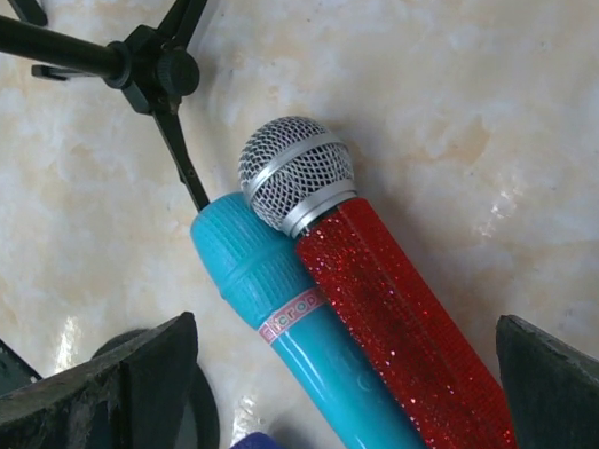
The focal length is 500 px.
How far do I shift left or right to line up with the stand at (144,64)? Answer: Left: 102 mm.
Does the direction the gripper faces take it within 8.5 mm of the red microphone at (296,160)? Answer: No.
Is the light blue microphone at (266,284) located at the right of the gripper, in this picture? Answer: No.
